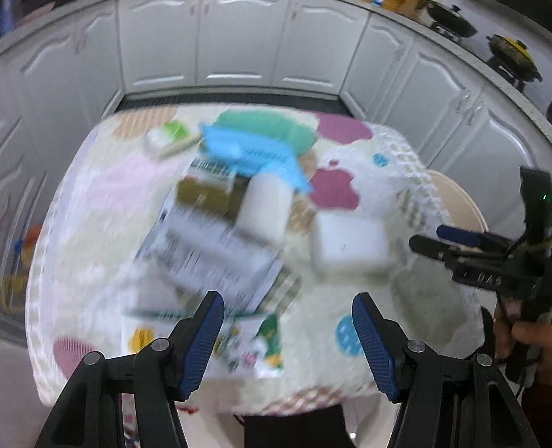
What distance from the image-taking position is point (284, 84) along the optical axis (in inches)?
54.80

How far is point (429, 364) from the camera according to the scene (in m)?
0.059

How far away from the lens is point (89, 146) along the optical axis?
0.295 metres

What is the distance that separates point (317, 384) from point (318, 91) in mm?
1659

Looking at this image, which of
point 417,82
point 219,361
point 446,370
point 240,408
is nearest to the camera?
point 446,370

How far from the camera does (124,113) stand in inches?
13.68

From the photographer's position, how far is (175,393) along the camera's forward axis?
59 millimetres

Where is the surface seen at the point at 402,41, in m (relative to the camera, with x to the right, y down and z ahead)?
(0.580, -0.882, 0.836)

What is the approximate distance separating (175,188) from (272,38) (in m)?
1.329

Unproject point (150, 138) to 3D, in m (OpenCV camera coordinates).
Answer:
(-0.169, -0.117, 0.292)

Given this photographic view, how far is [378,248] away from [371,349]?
169mm

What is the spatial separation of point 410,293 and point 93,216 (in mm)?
380

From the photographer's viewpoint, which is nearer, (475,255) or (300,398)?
(475,255)

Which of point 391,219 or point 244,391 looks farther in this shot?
point 391,219

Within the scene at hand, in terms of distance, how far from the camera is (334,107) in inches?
58.24

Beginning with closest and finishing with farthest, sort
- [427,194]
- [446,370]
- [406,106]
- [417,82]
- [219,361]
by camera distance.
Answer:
[446,370] < [219,361] < [427,194] < [417,82] < [406,106]

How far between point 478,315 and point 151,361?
0.370 m

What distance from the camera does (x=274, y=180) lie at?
23.1 centimetres

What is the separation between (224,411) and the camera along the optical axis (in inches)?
6.77

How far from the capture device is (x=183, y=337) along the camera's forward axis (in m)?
0.079

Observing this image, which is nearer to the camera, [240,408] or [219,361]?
[219,361]

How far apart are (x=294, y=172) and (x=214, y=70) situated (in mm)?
1357

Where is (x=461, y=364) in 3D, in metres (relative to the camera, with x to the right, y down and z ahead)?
(0.065, 0.049, 0.059)
